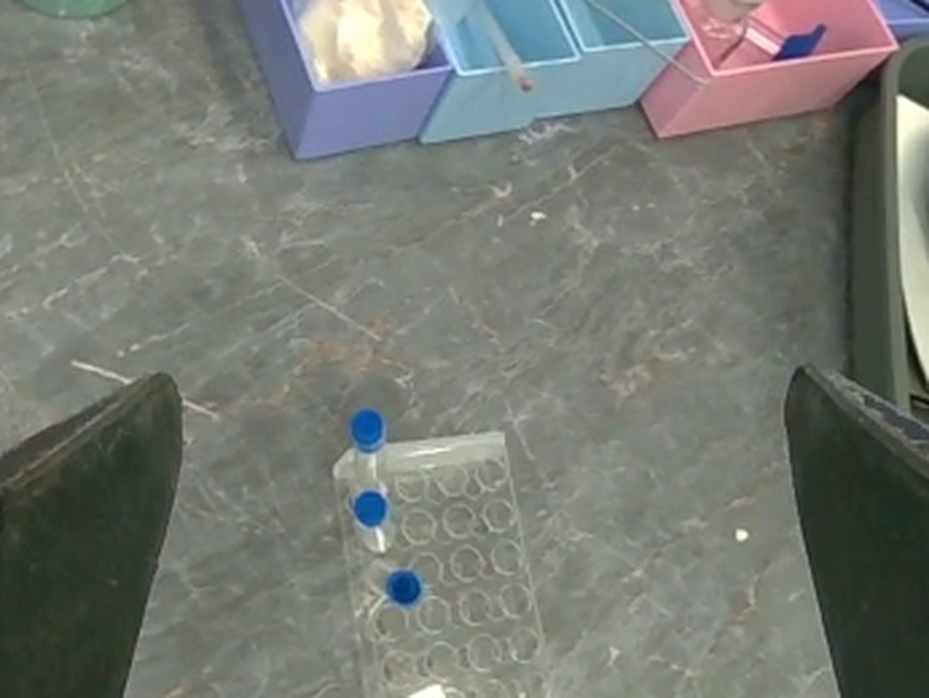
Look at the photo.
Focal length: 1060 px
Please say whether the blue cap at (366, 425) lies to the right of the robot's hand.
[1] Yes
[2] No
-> [2]
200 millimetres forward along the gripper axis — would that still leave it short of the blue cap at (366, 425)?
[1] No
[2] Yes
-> [1]
